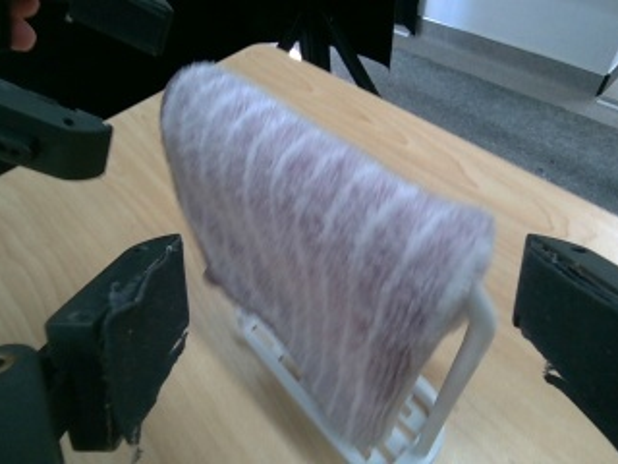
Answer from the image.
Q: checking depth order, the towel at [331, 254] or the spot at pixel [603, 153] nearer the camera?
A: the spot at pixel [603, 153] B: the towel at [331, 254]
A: B
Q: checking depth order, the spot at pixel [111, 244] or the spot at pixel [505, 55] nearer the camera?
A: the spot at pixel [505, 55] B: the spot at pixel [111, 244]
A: B
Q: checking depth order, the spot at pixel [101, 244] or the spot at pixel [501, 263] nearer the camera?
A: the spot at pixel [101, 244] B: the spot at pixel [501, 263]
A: B
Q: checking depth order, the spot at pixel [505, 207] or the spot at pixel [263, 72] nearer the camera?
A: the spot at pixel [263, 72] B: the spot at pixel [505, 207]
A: B
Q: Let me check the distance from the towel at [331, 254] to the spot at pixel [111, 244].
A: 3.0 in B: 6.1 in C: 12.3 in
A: C
